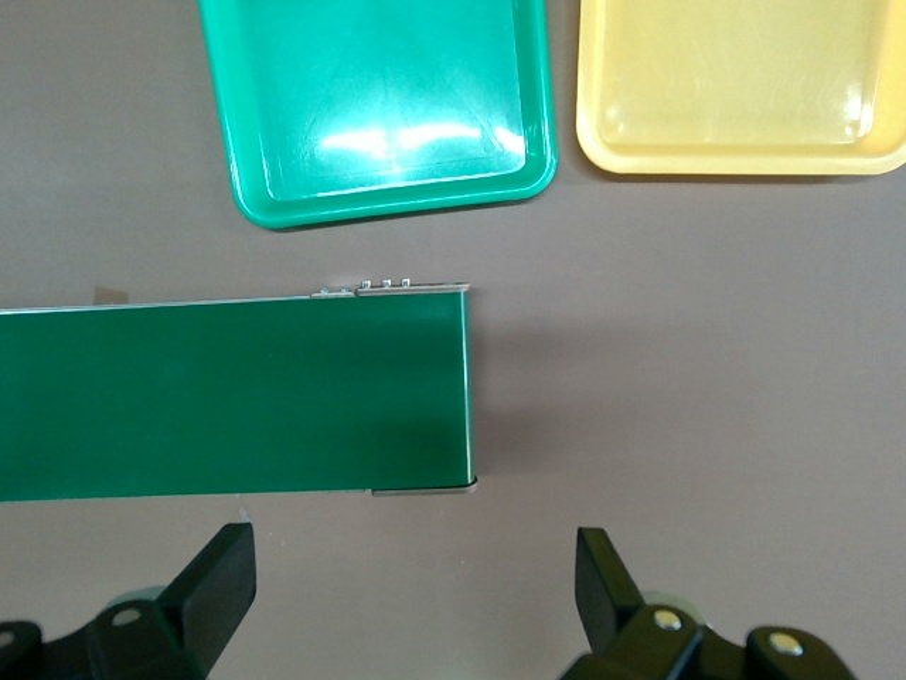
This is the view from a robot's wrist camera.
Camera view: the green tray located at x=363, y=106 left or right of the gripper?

Left, I think.

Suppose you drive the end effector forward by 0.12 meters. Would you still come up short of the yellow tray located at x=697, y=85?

Yep

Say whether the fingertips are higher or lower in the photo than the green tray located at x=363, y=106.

In the photo, the fingertips appear lower than the green tray located at x=363, y=106.

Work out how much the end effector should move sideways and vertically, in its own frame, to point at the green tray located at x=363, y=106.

It's 6.1 centimeters left and 21.4 centimeters up in the gripper's frame.

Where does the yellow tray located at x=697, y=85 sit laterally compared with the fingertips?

My estimate is 20.2 centimeters right.

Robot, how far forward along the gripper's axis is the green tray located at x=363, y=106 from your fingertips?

Estimated 29.6 centimeters.

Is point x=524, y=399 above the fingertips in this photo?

Yep.

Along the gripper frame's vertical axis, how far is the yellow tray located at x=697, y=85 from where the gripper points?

The gripper should go 22.9 centimeters up.

